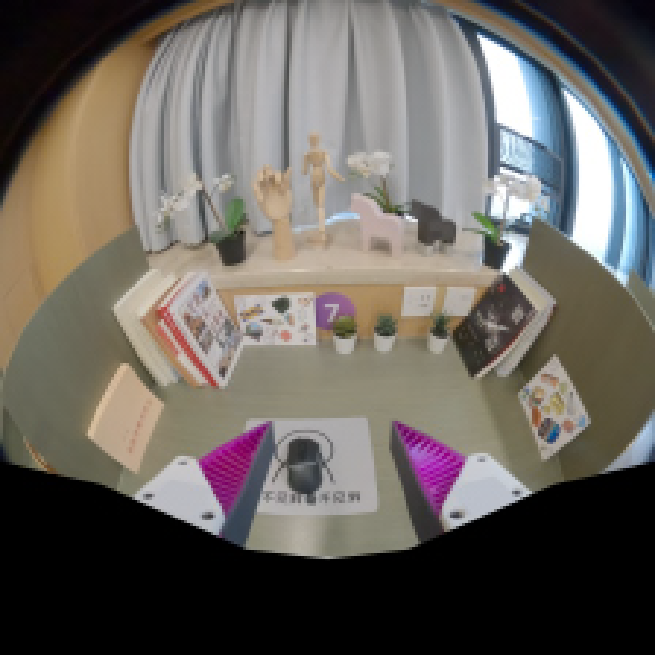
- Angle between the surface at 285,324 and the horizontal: 79°
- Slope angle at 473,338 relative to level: 64°
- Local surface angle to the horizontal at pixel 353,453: 0°
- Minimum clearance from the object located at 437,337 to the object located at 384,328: 0.09m
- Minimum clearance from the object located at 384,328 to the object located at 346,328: 0.05m
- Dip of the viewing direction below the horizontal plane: 39°
